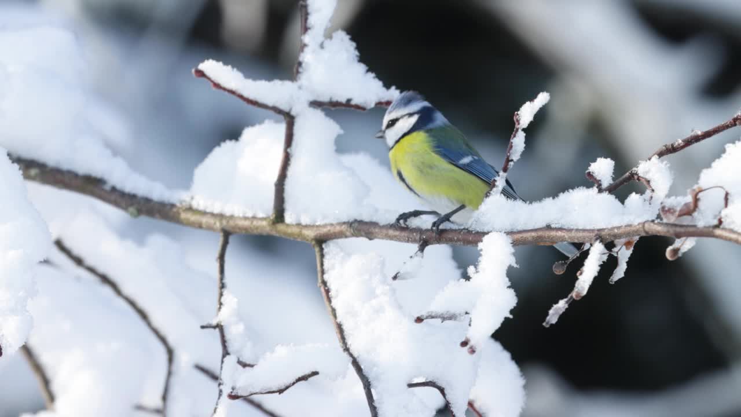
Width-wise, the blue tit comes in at 60 millimetres.
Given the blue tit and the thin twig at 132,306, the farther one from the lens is the blue tit.
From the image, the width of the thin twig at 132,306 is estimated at 3 millimetres.
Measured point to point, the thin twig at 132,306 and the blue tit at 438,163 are 195 millimetres apart.
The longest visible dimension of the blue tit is 130 millimetres.
